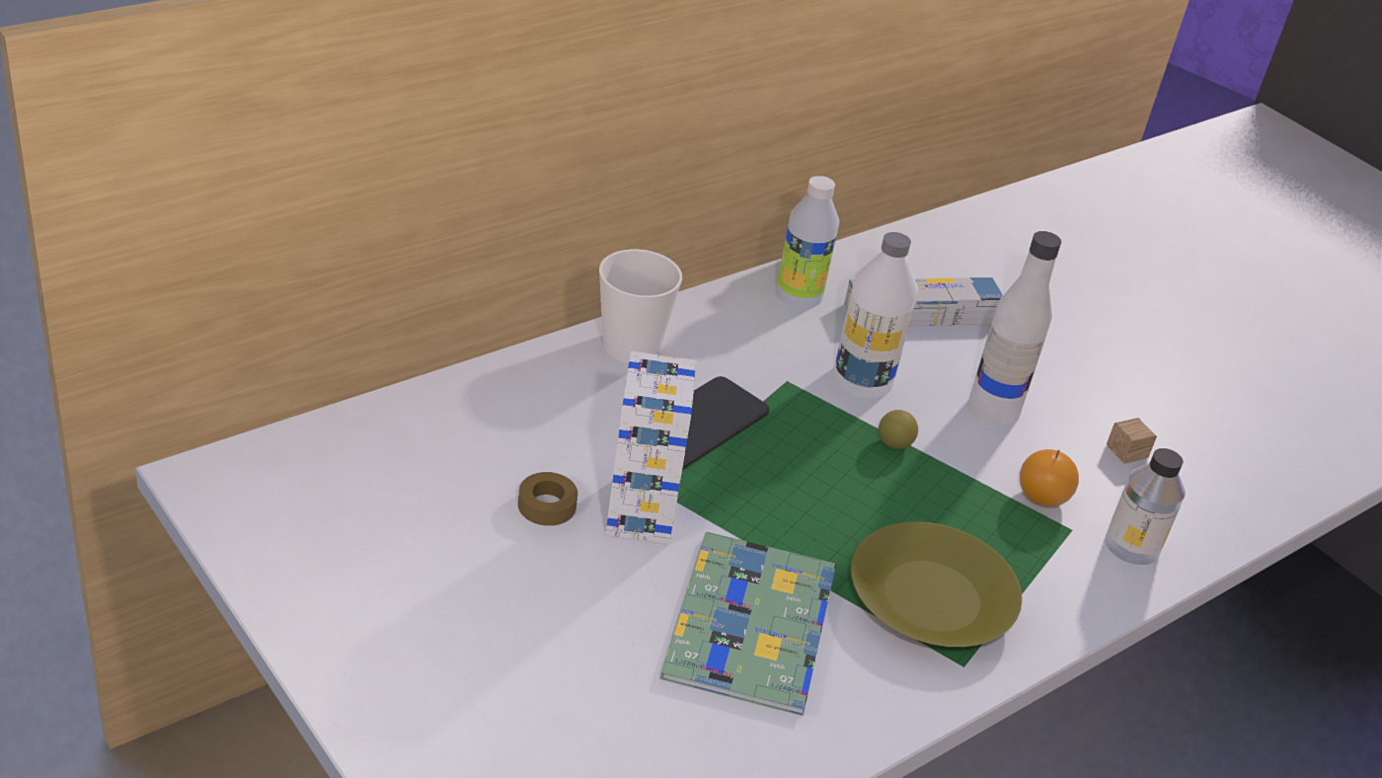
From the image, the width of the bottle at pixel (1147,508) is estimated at 6 centimetres.
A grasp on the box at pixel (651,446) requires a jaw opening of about 6 centimetres.
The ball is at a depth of 172 centimetres.
